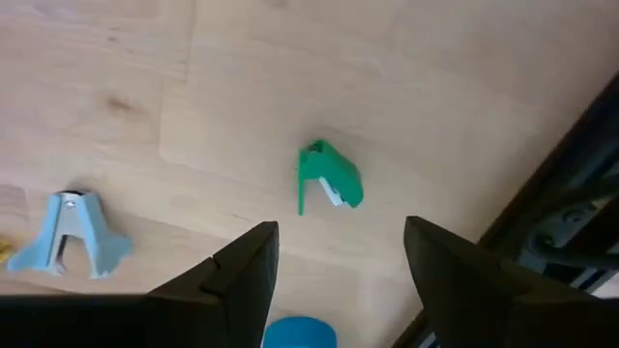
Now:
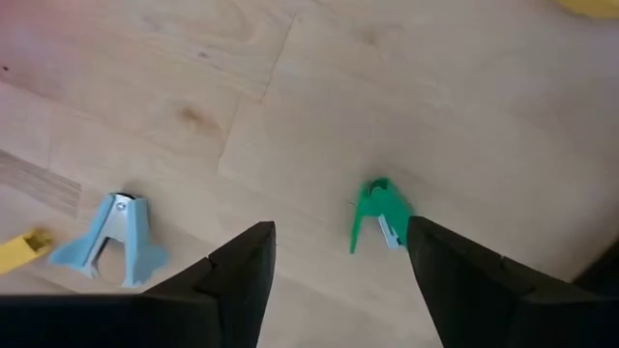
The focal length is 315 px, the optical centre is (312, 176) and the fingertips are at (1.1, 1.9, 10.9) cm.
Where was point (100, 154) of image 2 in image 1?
[32, 156]
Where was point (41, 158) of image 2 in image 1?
out of view
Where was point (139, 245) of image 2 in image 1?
[98, 237]
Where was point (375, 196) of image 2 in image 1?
[312, 160]
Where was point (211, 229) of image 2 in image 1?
[168, 211]
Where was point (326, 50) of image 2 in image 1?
[239, 21]
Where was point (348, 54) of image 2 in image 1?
[262, 24]
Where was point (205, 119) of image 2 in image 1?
[132, 106]
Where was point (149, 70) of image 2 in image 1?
[59, 62]
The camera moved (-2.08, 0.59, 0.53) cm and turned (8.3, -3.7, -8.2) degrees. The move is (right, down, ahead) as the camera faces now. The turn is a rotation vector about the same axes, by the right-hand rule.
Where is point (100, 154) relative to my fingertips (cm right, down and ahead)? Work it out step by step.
Match in image 1: (32, 156)
Lens distortion: small
Corrected for the turn = (32, 156) rotated by (-8.3, 3.7, 8.2) degrees = (70, 165)
Disparity in x = 70 − 100 = -30 px
Pixels from centre = 70 − 312 = -242 px
Depth = (focal length × move right − pixels from centre × move ahead) ÷ disparity = (315 × (-2.08) − (-242) × 0.53) ÷ (-30) = (-655.2 − (-128.26)) ÷ (-30) = -526.94 ÷ (-30) = 17.6 cm
Right of the camera ≈ -12.0 cm
Down from the camera ≈ -1.3 cm
Offset = (right, down, depth) − fingertips = (-12.0, -1.3, 17.6) − (1.1, 1.9, 10.9) = (-13.1, -3.2, 6.7) cm
Between the fingers? no
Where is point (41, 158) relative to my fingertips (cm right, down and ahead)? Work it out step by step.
Match in image 1: out of view, so can't triangulate
Estimated depth ≈ 18.9 cm
Right of the camera ≈ -16.5 cm
Down from the camera ≈ -1.1 cm
Offset = (right, down, depth) − fingertips = (-16.5, -1.1, 18.9) − (1.1, 1.9, 10.9) = (-17.6, -3.0, 8.0) cm
Between the fingers? no
